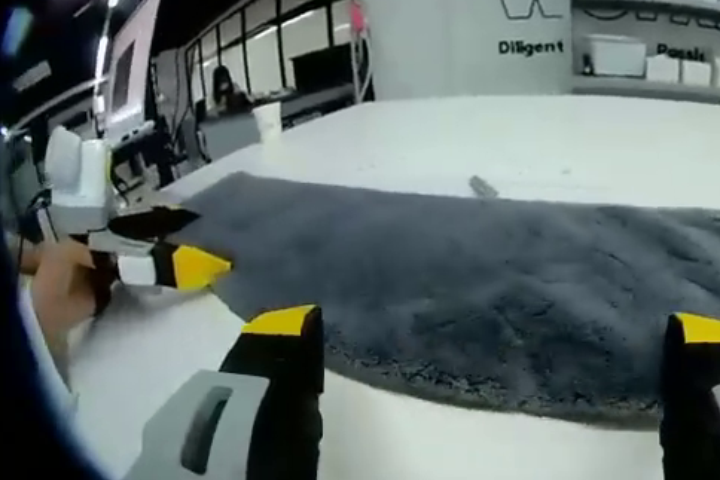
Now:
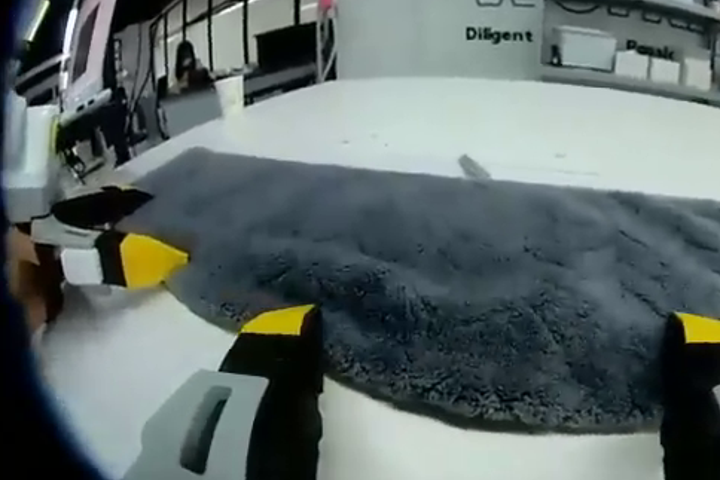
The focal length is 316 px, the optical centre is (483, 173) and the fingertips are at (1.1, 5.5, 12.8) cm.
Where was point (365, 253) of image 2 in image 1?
[378, 264]
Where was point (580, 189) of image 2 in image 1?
[572, 204]
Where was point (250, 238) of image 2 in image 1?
[284, 250]
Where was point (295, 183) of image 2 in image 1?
[325, 205]
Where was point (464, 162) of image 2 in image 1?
[474, 182]
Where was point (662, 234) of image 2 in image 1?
[645, 246]
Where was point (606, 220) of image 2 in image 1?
[595, 233]
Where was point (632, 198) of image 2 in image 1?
[619, 211]
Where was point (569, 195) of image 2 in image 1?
[562, 210]
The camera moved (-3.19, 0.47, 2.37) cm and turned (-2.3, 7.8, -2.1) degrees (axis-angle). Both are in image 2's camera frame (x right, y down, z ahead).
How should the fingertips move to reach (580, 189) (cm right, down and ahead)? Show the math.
In image 1: (572, 204)
Lens distortion: small
With the camera's turn undone = (572, 204) rotated by (2.3, -7.8, 2.1) degrees = (526, 193)
Shift in x = 526 - 580 = -54 px
Pixels from centre = 526 - 483 = 43 px
Depth = (focal length · move right - pixels from centre · move ahead) / shift = (316 · (-3.19) - 43 · 2.37) / (-54) = (-1008.04 - 101.91) / (-54) = -1109.95 / (-54) = 20.6 cm
Right of the camera ≈ 6.5 cm
Down from the camera ≈ 1.1 cm
Offset = (right, down, depth) - fingertips = (6.5, 1.1, 20.6) - (1.1, 5.5, 12.8) = (5.4, -4.4, 7.8) cm
Between the fingers? no
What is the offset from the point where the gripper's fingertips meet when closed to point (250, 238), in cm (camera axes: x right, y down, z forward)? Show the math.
In image 1: (284, 250)
Lens distortion: too large to triangulate
Estimated depth ≈ 15.2 cm
Right of the camera ≈ -14.3 cm
Down from the camera ≈ 4.0 cm
Offset = (right, down, depth) - fingertips = (-14.3, 4.0, 15.2) - (1.1, 5.5, 12.8) = (-15.4, -1.5, 2.4) cm
Between the fingers? no
